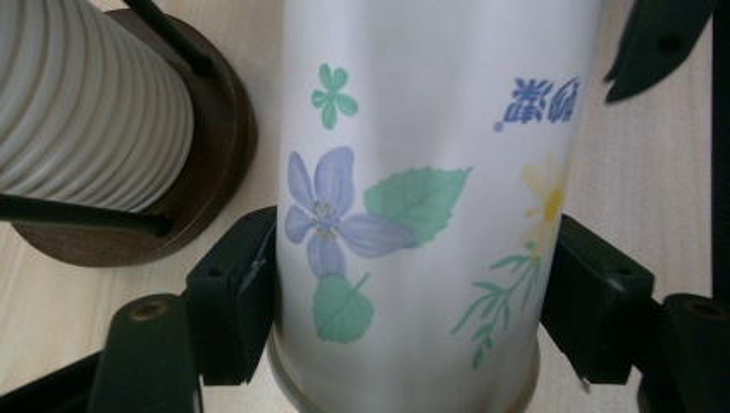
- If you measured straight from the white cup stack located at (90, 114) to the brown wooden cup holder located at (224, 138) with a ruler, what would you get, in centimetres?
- 4.8 centimetres
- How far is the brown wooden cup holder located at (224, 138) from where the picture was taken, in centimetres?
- 14.4 centimetres
